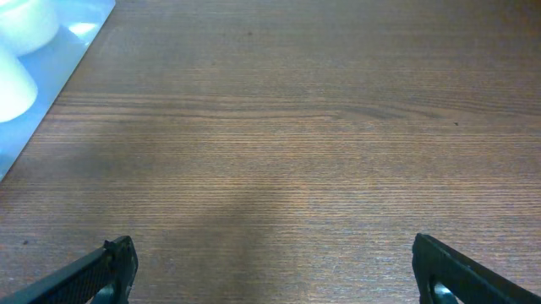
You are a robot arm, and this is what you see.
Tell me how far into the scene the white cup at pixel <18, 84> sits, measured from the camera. 23.2 centimeters
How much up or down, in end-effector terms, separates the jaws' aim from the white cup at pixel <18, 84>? up 2.7 centimeters
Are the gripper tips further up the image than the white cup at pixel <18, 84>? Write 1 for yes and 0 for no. 0
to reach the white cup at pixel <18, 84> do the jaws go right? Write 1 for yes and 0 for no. 0
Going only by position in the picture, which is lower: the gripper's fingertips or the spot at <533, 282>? the spot at <533, 282>
